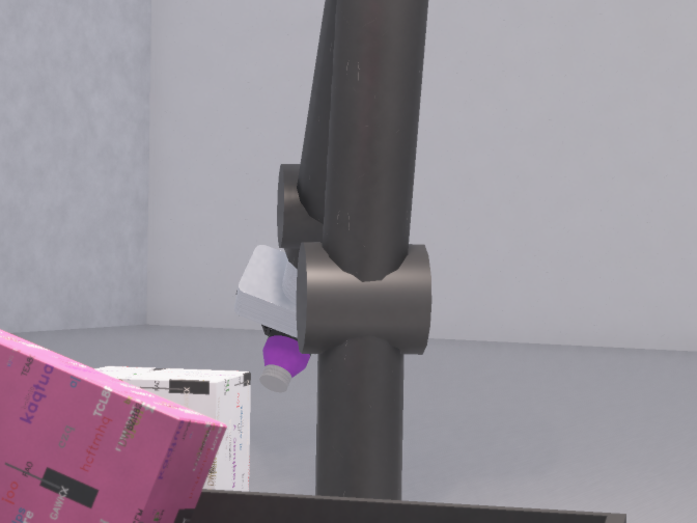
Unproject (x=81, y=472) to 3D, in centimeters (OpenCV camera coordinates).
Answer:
(-10.3, 8.1, 56.6)

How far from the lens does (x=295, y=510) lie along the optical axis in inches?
25.76

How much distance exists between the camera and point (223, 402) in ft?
2.584

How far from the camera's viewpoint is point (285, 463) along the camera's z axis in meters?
1.573

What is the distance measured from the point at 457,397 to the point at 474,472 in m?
0.769

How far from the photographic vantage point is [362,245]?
0.955 m

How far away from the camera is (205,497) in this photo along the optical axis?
664 mm

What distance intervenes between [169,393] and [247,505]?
13.7 cm

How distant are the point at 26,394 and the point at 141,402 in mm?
48

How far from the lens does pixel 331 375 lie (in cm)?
97.8

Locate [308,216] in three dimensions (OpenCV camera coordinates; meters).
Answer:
(-0.035, -0.039, 1.275)

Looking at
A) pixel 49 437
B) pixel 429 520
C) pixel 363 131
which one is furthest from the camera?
pixel 363 131

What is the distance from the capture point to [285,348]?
1486mm

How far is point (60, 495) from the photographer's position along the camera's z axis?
0.566 m

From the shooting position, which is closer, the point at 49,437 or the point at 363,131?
the point at 49,437

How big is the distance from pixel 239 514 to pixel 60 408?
0.122 meters

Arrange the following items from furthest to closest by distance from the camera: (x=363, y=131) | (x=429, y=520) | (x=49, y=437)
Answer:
(x=363, y=131) > (x=429, y=520) > (x=49, y=437)

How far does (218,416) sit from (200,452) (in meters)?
0.181

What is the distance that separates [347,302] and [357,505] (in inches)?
12.71

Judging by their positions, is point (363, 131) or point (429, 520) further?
point (363, 131)

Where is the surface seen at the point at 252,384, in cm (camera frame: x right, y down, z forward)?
(-16.0, 20.5, 246.2)

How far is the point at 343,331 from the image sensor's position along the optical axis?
967 mm
